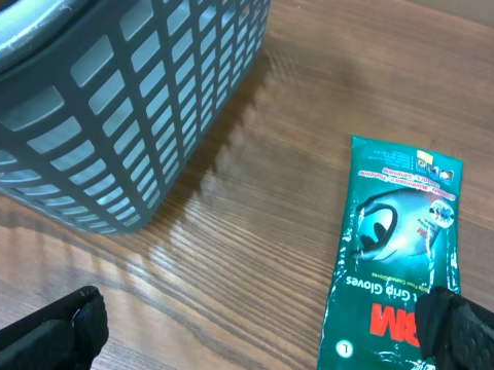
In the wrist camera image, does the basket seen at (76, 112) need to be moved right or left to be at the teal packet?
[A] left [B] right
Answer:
[B] right
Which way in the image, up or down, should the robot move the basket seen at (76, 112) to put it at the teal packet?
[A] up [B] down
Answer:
[B] down
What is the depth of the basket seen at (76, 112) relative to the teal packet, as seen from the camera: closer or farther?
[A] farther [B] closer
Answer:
[B] closer
